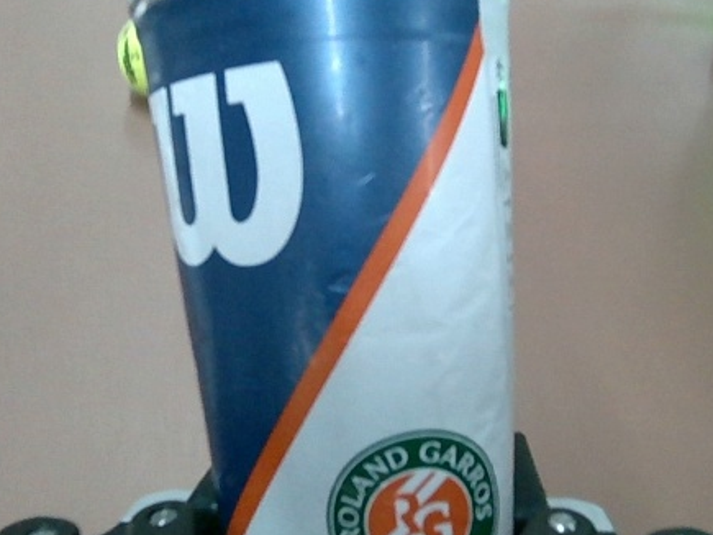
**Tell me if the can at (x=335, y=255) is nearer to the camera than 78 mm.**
no

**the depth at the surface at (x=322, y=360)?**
102 mm

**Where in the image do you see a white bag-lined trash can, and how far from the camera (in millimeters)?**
This image doesn't seem to have a white bag-lined trash can in it.

